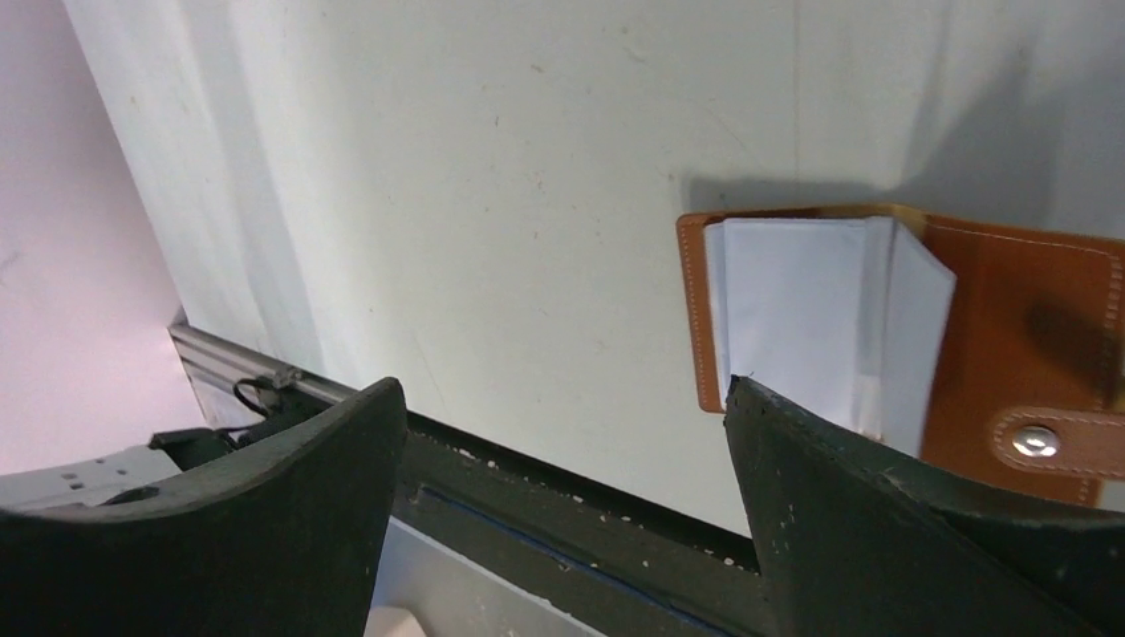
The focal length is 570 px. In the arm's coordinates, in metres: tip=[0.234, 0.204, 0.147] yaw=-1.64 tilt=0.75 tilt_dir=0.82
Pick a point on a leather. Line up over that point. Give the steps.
Leather: at (1088, 457)
Spot straight below the gripper: (738, 260)
Error right in the image ≈ 0.116 m
Error up in the image ≈ -0.016 m
Image right, in the arm's axes = (cos(yaw), sin(yaw)) = (cos(-1.64), sin(-1.64)) = (-0.069, -0.998)
Image up, in the arm's axes = (-sin(yaw), cos(yaw)) = (0.998, -0.069)
Move = error right * image right + error up * image up = 0.116 * (-0.069, -0.998) + (-0.016) * (0.998, -0.069) = (-0.024, -0.115) m
New position = tip + move = (0.234, 0.204) + (-0.024, -0.115) = (0.210, 0.089) m
Distance to move = sqrt((-0.024)^2 + (-0.115)^2) = 0.117 m
Already lined up (within 0.02 m)? 0.117 >= 0.02, so no
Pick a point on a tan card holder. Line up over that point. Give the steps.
Tan card holder: at (1028, 361)
Spot straight below the gripper: (738, 260)
Error right in the image ≈ 0.104 m
Error up in the image ≈ -0.014 m
Image right, in the arm's axes = (cos(yaw), sin(yaw)) = (cos(-1.64), sin(-1.64)) = (-0.069, -0.998)
Image up, in the arm's axes = (-sin(yaw), cos(yaw)) = (0.998, -0.069)
Move = error right * image right + error up * image up = 0.104 * (-0.069, -0.998) + (-0.014) * (0.998, -0.069) = (-0.021, -0.103) m
New position = tip + move = (0.234, 0.204) + (-0.021, -0.103) = (0.213, 0.101) m
Distance to move = sqrt((-0.021)^2 + (-0.103)^2) = 0.105 m
Already lined up (within 0.02 m)? 0.105 >= 0.02, so no
